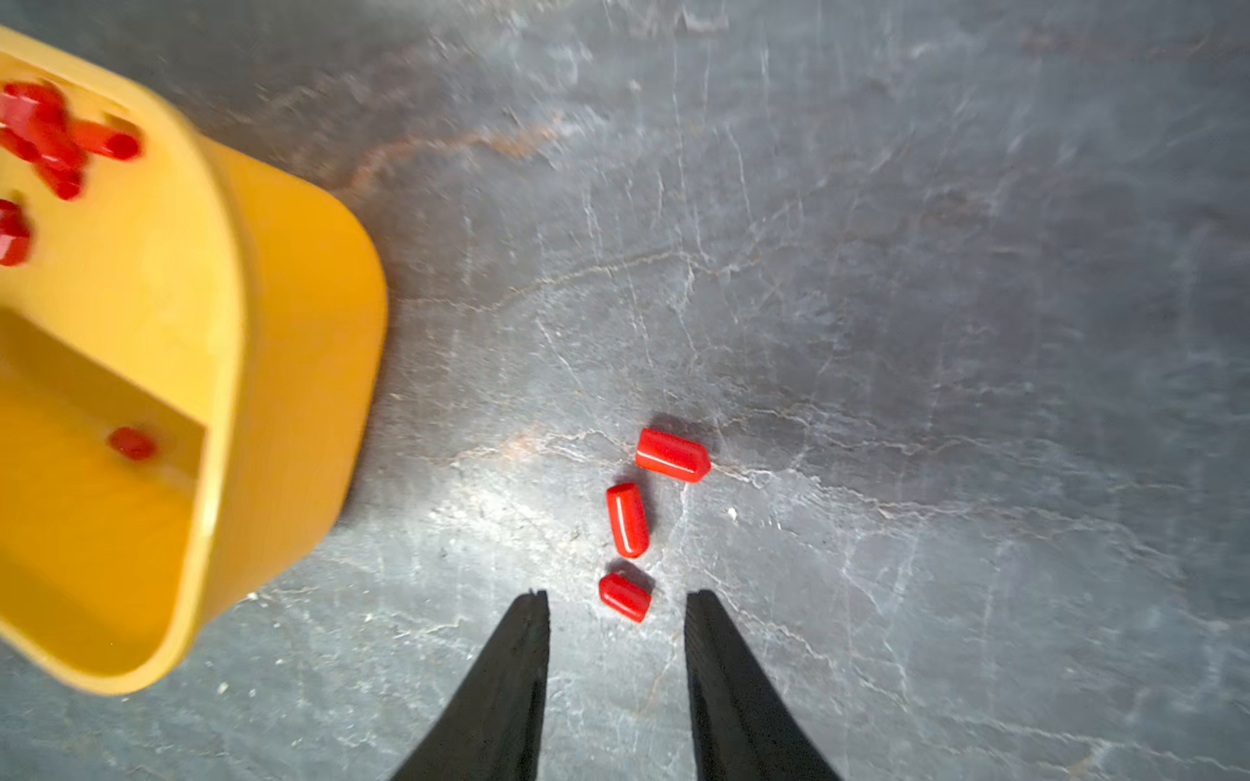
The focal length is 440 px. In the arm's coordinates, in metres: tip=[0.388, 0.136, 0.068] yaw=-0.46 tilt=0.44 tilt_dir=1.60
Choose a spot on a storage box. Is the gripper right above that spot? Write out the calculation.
Storage box: at (271, 305)
Spot straight below the gripper: (655, 520)
Offset right in the image: about -0.091 m
Offset up in the image: about 0.067 m
Image right, in the arm's axes = (cos(yaw), sin(yaw)) = (cos(-0.46), sin(-0.46)) = (0.896, -0.444)
Image up, in the arm's axes = (-sin(yaw), cos(yaw)) = (0.444, 0.896)
Move = offset right * image right + offset up * image up = -0.091 * (0.896, -0.444) + 0.067 * (0.444, 0.896) = (-0.052, 0.100) m
New position = tip + move = (0.388, 0.136) + (-0.052, 0.100) = (0.336, 0.236) m
Length of the move = sqrt((-0.052)^2 + 0.100^2) = 0.113 m
Lined up (within 0.02 m)? 0.113 >= 0.02, so no
